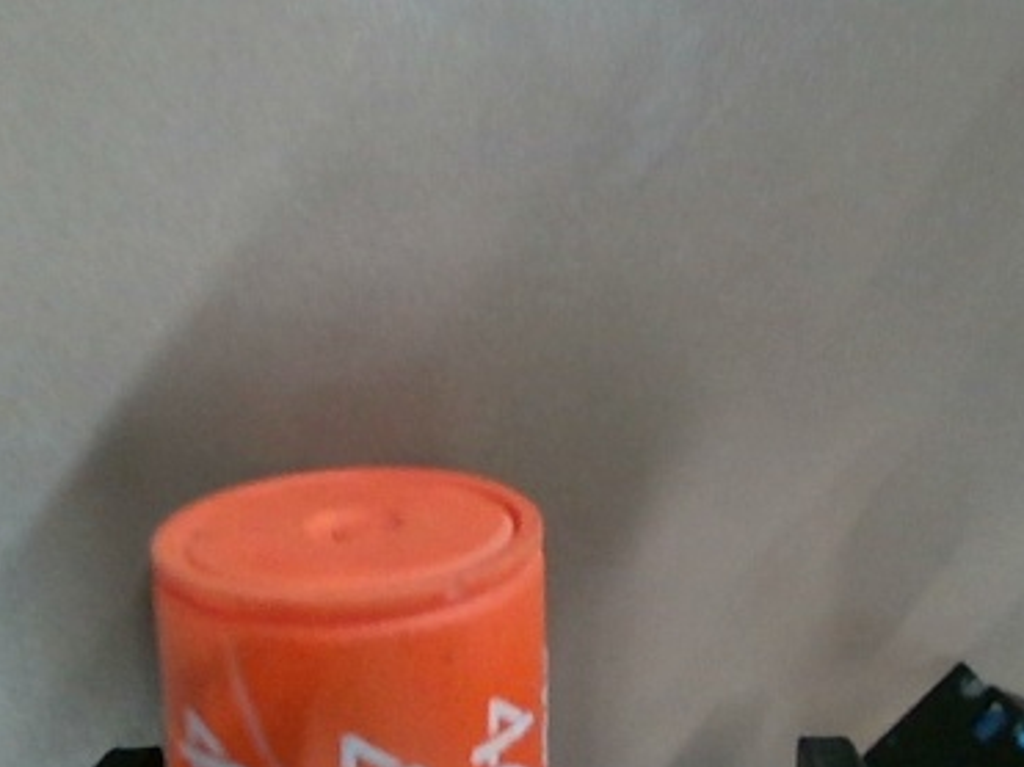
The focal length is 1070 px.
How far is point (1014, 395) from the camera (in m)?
0.17
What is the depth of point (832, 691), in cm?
17.3
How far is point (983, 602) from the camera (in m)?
0.18
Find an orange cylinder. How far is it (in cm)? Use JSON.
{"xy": [346, 613], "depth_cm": 11.0}
